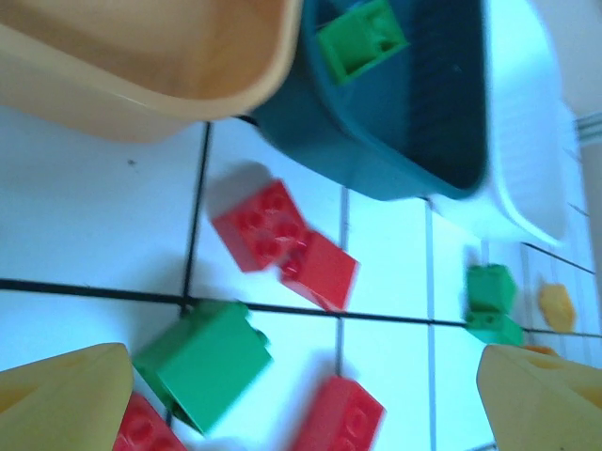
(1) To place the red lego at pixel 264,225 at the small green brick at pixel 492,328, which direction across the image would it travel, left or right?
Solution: right
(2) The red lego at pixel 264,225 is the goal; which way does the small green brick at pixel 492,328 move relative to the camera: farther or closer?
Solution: closer
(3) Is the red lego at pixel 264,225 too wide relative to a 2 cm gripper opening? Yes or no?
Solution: yes
